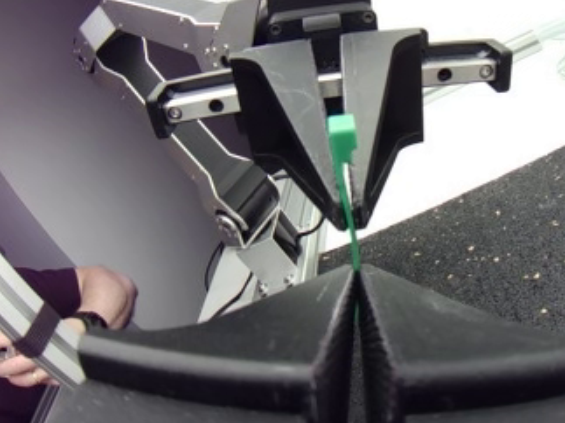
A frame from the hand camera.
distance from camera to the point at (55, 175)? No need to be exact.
53 inches

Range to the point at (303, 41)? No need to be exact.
6 inches

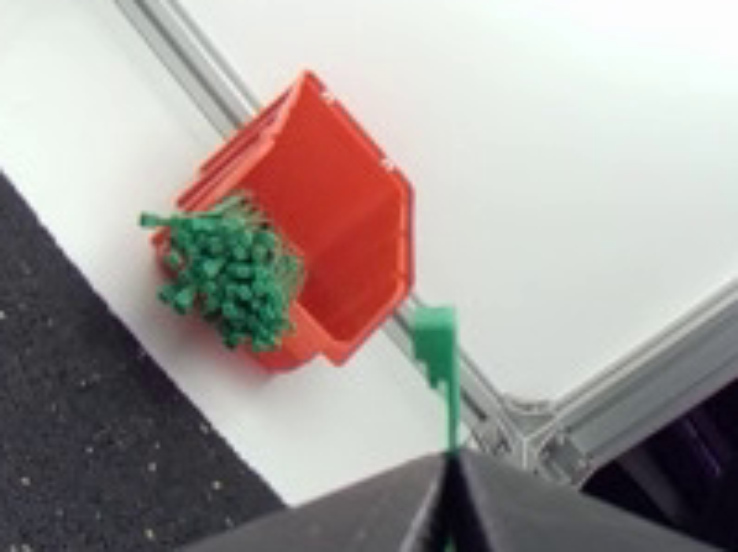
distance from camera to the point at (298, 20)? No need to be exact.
31 inches

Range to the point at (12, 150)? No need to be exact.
20 inches

